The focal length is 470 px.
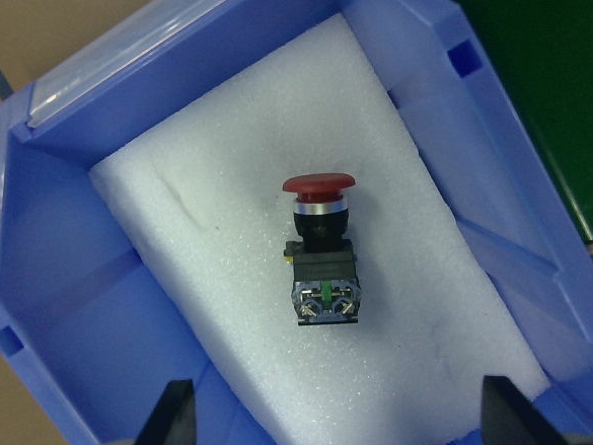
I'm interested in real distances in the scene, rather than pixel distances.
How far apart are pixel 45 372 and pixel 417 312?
19.1 centimetres

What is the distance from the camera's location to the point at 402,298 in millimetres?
272

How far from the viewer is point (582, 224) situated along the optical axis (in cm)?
22.3

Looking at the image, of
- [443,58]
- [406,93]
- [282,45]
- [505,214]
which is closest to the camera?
[443,58]

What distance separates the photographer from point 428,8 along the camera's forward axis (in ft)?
0.50

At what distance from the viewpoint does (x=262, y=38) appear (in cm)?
24.4

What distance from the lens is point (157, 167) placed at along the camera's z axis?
267mm

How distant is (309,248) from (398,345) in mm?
85

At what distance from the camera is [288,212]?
10.51 inches

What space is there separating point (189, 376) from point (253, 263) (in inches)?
2.82

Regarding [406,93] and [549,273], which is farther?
[406,93]

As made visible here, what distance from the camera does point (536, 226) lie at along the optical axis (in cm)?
16.0

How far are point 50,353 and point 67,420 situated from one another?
2.6 cm

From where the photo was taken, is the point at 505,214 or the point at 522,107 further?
the point at 522,107

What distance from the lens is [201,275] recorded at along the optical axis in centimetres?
27.4

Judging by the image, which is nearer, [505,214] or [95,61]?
[505,214]

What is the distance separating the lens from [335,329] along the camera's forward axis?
0.28m

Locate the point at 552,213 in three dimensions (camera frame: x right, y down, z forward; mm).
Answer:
(87, -3, 159)

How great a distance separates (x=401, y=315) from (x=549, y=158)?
4.57 inches

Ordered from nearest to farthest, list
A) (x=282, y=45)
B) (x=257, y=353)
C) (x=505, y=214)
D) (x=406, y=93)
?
(x=505, y=214), (x=406, y=93), (x=282, y=45), (x=257, y=353)

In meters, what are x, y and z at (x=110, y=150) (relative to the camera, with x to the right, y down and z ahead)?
(-0.104, -0.041, 0.264)

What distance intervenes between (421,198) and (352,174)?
0.135 feet

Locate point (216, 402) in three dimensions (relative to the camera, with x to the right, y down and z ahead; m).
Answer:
(-0.045, 0.103, 0.268)
